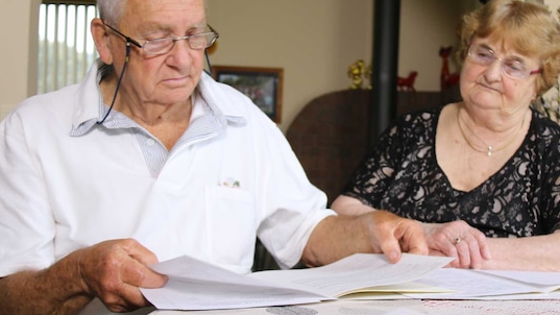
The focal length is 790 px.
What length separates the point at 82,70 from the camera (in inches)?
312

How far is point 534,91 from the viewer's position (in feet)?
6.57

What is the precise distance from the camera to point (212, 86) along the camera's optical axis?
1583 mm

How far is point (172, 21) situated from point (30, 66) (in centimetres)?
161

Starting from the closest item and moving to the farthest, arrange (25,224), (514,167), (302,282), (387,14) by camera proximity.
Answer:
(302,282) → (25,224) → (514,167) → (387,14)

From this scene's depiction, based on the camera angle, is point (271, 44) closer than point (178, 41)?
No

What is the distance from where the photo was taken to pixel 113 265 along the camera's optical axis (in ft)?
3.35

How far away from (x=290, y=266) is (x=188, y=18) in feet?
1.74

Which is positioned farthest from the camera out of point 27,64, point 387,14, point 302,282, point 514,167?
point 387,14

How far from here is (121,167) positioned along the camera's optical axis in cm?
140

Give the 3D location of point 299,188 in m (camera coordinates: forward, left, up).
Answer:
(1.61, -0.04, -0.06)

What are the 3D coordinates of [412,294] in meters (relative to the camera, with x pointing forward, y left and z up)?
(1.03, -0.17, -0.18)

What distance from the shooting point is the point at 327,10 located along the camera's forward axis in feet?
23.0

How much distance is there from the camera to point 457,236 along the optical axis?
4.74ft

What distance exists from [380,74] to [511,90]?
4109 mm

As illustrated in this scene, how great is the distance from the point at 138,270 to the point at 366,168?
1.14 metres

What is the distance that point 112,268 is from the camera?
1.02 m

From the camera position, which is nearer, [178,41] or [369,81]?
[178,41]

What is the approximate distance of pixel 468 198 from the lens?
1.90 meters

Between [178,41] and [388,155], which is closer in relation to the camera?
[178,41]

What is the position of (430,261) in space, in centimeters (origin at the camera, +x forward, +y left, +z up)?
(114, -22, -15)

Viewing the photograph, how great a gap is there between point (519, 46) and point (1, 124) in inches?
48.3

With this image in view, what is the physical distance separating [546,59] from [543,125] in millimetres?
168
